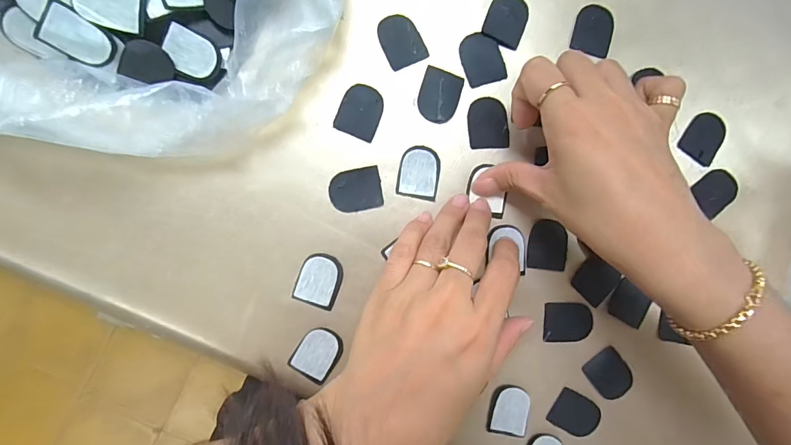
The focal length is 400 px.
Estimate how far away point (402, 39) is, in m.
0.262
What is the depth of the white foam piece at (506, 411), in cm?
27.4
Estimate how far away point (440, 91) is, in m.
0.265
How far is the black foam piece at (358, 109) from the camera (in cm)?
26.4
